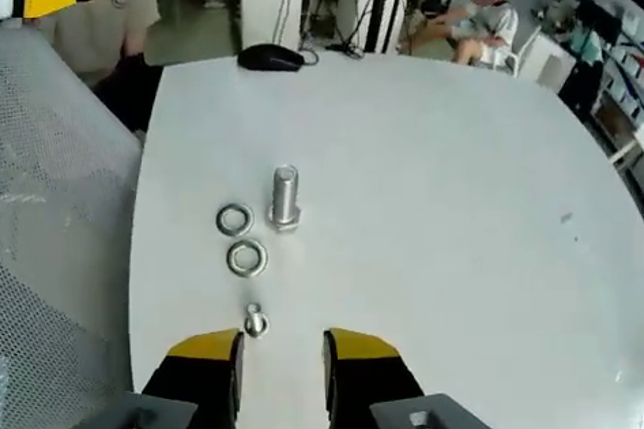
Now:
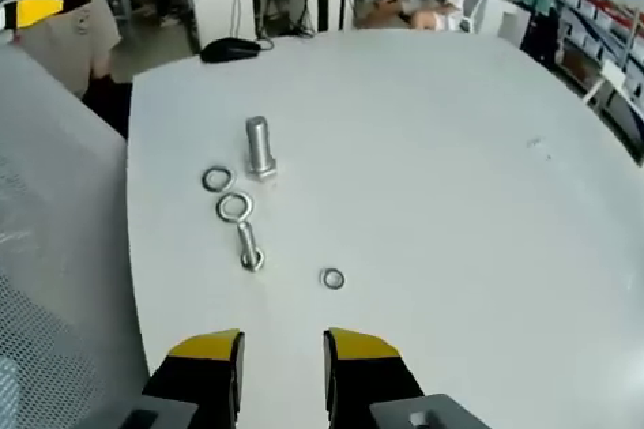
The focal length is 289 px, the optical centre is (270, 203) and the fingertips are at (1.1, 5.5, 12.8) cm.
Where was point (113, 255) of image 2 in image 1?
[112, 276]
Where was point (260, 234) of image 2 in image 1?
[270, 295]
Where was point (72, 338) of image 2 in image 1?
[65, 340]
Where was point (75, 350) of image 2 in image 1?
[68, 352]
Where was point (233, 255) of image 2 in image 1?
[238, 310]
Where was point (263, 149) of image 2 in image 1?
[288, 202]
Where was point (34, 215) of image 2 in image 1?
[37, 217]
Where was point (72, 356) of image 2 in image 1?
[65, 357]
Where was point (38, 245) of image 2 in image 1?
[39, 250]
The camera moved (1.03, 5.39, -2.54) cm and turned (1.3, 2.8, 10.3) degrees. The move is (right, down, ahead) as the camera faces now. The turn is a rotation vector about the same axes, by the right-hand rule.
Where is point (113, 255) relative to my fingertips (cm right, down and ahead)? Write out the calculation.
Match in image 1: (112, 276)
Lens distortion: too large to triangulate
Estimated depth ≈ 27.7 cm
Right of the camera ≈ -17.1 cm
Down from the camera ≈ 5.7 cm
From the fingertips = (right, down, depth) − fingertips = (-17.1, 5.7, 27.7) − (1.1, 5.5, 12.8) = (-18.2, 0.2, 14.9) cm
Between the fingers? no
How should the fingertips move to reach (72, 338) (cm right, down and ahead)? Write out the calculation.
Match in image 1: (65, 340)
Lens distortion: too large to triangulate
Estimated depth ≈ 17.4 cm
Right of the camera ≈ -16.1 cm
Down from the camera ≈ 11.0 cm
From the fingertips = (right, down, depth) − fingertips = (-16.1, 11.0, 17.4) − (1.1, 5.5, 12.8) = (-17.2, 5.5, 4.6) cm
Between the fingers? no
